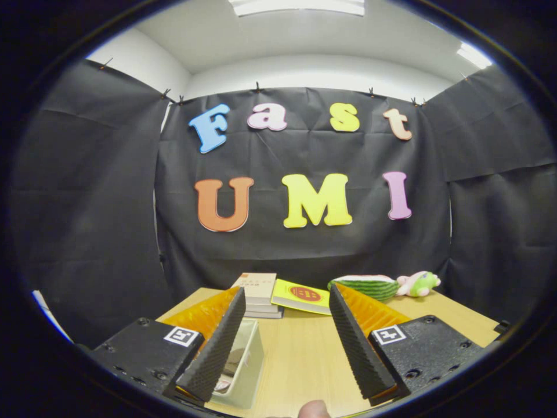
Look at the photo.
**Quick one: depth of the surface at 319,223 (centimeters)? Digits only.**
94.9

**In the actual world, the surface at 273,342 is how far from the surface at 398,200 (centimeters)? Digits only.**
99.0

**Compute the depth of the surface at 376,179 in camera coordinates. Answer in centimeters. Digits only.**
93.8

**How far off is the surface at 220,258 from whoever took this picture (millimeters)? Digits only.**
972

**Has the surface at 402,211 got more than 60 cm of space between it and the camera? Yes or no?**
Yes.

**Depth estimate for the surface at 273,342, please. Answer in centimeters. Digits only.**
44.5

